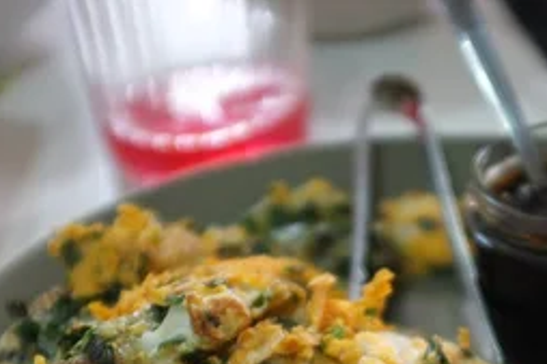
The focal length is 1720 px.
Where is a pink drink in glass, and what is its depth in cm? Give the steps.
Location: (203, 117)
Endpoints: (106, 134), (306, 100)
Size in pixels = √((306 − 106)² + (134 − 100)²) = 203 px
Actual size ≈ 6.9 cm
Depth = focal length × actual size / size in pixels = 1720 × 6.9 / 203 = 58.5 cm
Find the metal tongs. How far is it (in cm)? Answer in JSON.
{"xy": [444, 190], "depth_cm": 52.0}
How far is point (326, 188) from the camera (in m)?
0.519
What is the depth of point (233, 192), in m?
0.529
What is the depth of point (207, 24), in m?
0.597
